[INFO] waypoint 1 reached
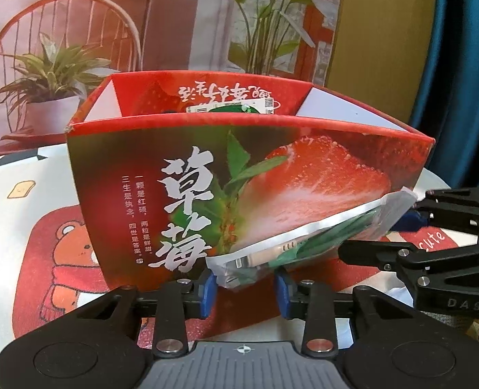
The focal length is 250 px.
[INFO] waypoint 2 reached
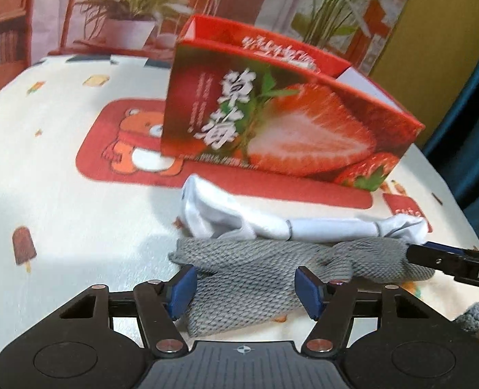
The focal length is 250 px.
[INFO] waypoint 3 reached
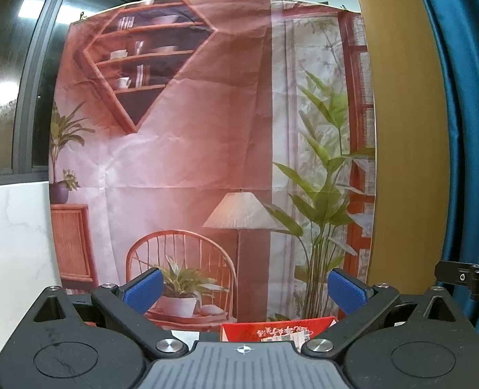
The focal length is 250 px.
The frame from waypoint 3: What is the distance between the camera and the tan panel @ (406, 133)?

Approx. 71.5 cm

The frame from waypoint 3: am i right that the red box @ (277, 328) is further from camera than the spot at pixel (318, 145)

No

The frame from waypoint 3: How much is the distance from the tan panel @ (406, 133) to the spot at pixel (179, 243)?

Approx. 86.0 cm

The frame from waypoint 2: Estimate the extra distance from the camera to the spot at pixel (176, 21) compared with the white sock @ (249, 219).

Approx. 32.9 cm

